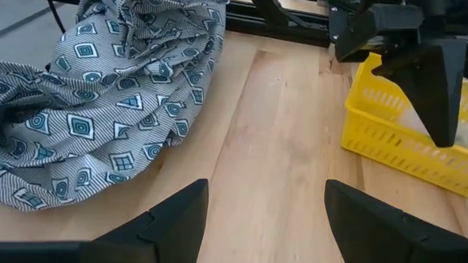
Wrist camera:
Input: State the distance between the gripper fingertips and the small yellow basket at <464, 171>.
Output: 20.4 cm
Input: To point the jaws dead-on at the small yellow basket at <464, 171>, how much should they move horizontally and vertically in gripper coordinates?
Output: right: 17.3 cm, down: 4.1 cm
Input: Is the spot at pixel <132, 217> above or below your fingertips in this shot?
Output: below
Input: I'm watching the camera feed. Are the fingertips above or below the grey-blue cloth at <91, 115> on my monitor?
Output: below
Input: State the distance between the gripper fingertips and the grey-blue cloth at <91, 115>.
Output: 14.9 cm
